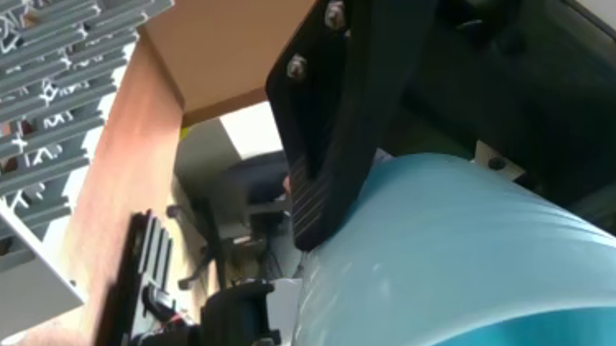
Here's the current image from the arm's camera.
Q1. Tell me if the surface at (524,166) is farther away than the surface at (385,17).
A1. yes

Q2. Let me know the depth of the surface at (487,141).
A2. About 17.0 centimetres.

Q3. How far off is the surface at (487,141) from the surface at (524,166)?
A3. The distance is about 1.5 centimetres.

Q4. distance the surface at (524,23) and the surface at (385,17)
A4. 4.5 centimetres or so.

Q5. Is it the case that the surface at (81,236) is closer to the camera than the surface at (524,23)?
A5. no

